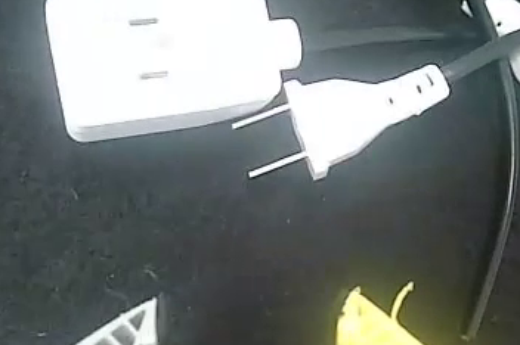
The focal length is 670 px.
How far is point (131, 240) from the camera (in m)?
0.16
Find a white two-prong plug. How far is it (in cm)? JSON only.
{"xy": [350, 119], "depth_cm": 16.0}
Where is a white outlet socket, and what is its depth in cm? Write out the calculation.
Position in the image: (157, 58)
Endpoints: (54, 68), (299, 38)
Apparent span = √((299 - 54)² + (68 - 38)²) = 247 px
Physical span ≈ 5.6 cm
Depth = focal length × physical span / apparent span = 670 × 5.6 / 247 = 15.2 cm
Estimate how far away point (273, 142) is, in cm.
17.1
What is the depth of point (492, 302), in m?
0.18
